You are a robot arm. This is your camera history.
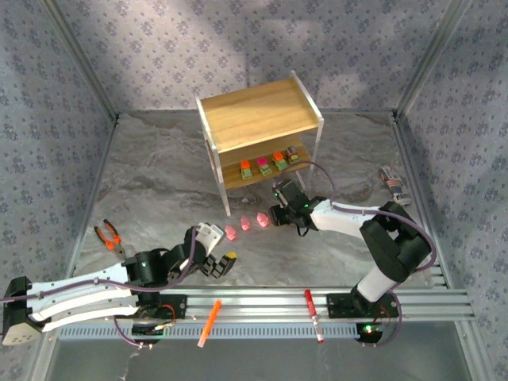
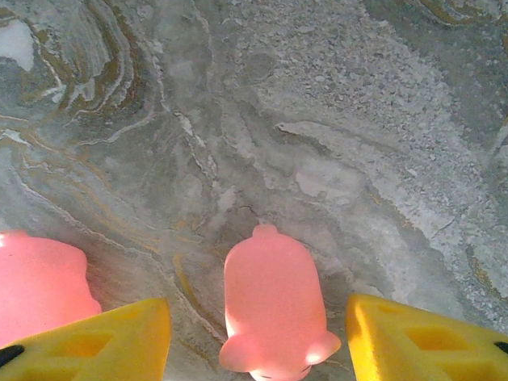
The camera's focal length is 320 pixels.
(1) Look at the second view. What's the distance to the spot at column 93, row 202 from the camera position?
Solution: About 11.6 cm
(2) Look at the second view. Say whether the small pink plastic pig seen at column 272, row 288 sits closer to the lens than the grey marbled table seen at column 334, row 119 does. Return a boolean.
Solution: True
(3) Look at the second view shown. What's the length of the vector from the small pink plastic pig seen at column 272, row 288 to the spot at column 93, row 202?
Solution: About 7.4 cm
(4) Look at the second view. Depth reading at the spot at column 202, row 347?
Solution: About 11.0 cm
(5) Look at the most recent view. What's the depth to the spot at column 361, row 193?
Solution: About 11.4 cm
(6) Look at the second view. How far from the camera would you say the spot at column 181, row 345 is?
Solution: About 11.0 cm
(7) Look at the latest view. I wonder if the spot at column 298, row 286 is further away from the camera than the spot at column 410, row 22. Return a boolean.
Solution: False
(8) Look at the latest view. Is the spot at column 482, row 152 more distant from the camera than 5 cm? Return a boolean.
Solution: True
